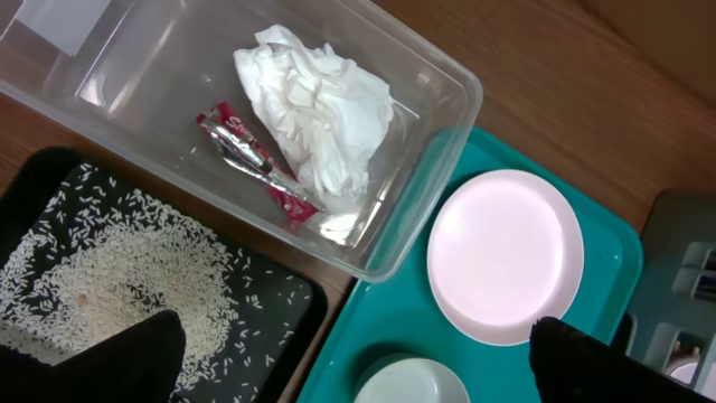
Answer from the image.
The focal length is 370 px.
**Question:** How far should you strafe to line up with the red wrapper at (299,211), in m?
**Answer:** 0.057 m to the left.

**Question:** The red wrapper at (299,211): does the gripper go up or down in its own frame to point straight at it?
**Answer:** Down.

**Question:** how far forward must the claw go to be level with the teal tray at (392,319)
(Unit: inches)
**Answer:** Approximately 8.4 in.

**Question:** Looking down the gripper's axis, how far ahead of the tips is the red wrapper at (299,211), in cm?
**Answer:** Approximately 23.3 cm.

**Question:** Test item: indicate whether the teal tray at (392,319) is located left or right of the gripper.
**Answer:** Right.

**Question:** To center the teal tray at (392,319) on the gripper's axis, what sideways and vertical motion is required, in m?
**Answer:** 0.034 m to the right; 0.203 m down.

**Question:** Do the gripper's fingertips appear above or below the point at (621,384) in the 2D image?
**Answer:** Above.

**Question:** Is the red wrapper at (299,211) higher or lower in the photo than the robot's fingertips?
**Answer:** Higher.

